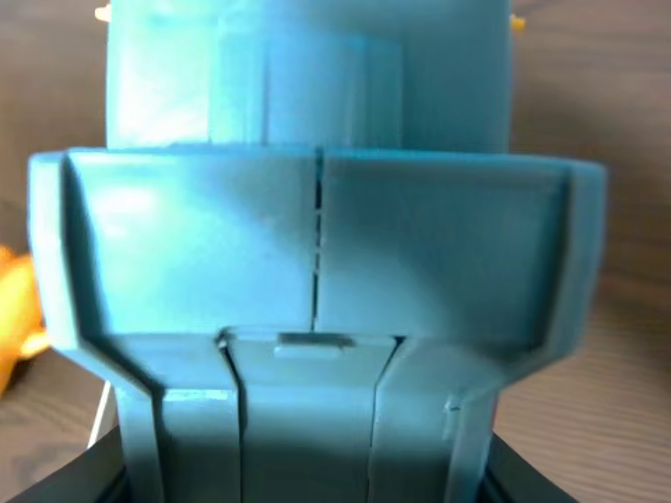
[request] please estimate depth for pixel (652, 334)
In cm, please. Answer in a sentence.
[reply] The depth of pixel (652, 334) is 32 centimeters.
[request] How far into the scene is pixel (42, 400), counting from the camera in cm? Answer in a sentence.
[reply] The scene depth at pixel (42, 400) is 36 centimeters.
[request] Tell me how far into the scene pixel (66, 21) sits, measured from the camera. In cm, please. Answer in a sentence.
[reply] From the viewpoint of this photo, pixel (66, 21) is 49 centimeters away.
